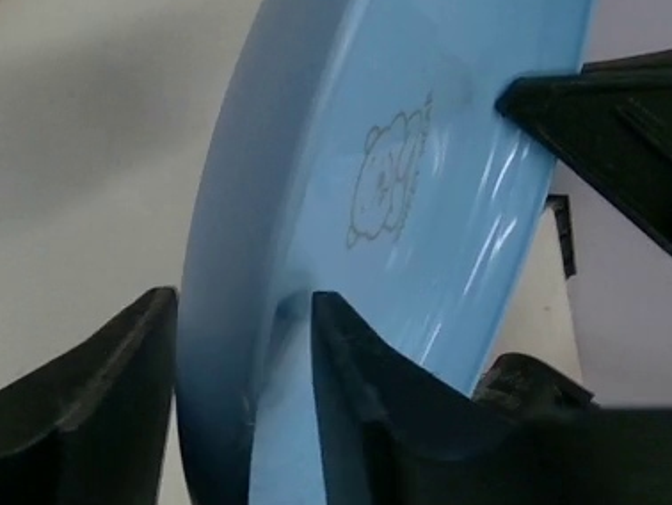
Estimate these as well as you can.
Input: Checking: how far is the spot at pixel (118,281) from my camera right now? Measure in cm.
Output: Its depth is about 39 centimetres.
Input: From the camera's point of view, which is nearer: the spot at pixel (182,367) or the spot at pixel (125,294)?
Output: It looks like the spot at pixel (182,367) is nearer.
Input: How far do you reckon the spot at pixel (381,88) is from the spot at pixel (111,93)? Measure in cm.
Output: My estimate is 25 centimetres.
